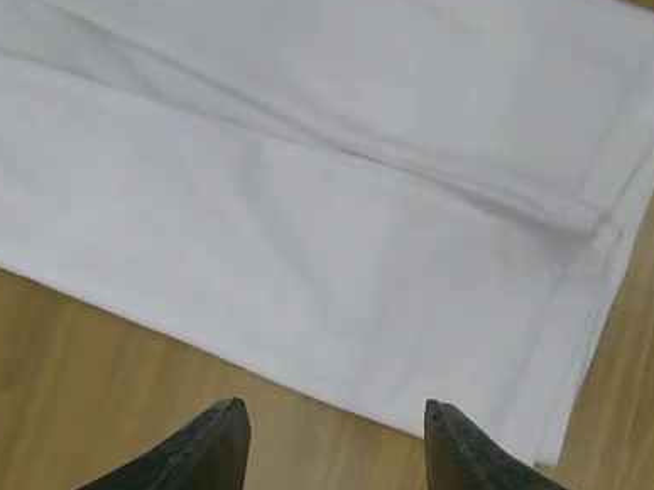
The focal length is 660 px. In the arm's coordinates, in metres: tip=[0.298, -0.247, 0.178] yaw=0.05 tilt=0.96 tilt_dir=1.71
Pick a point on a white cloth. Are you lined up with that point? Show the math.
White cloth: pixel (348, 157)
Spot straight below the gripper: (390, 395)
Gap right in the image ≈ -0.017 m
Gap up in the image ≈ 0.110 m
Image right, in the arm's axes = (cos(yaw), sin(yaw)) = (cos(0.05), sin(0.05)) = (0.999, 0.050)
Image up, in the arm's axes = (-sin(yaw), cos(yaw)) = (-0.050, 0.999)
Move = gap right × image right + gap up × image up = -0.017 × (0.999, 0.050) + 0.110 × (-0.050, 0.999) = (-0.022, 0.109) m
Target = tip + move = (0.298, -0.247) + (-0.022, 0.109) = (0.276, -0.138) m
Distance to move = √((-0.022)² + 0.109²) = 0.111 m
Lined up (within 0.02 m)? 0.111 ≥ 0.02, so no
